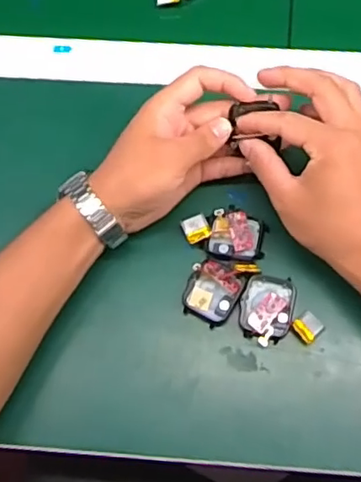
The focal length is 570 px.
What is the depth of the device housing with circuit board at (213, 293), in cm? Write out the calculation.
Edges: (233, 267), (210, 328)
Physical span: about 4.8 cm
Apparent span = sqrt((233 - 210)^2 + (328 - 267)^2) = 65 px
Depth = focal length * physical span / apparent span = 570 * 4.8 / 65 = 42.1 cm
